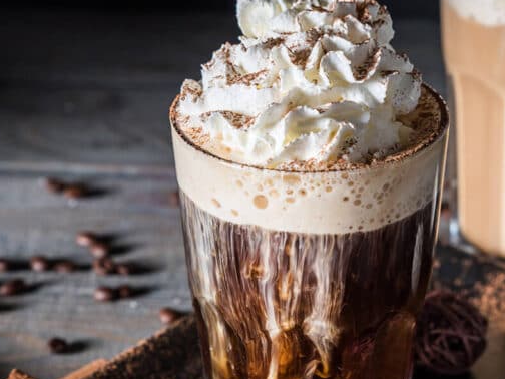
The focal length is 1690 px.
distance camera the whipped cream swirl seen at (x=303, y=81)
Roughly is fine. 20 inches, roughly.
